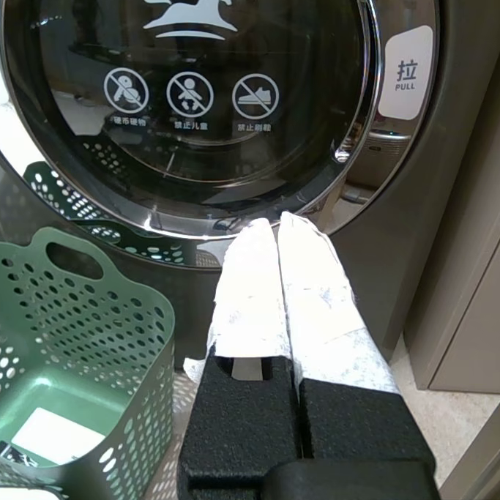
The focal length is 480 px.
**How long is the white label at <408, 48> at its longest point (cm)? Reply in plain English.**
Around 9.2cm long.

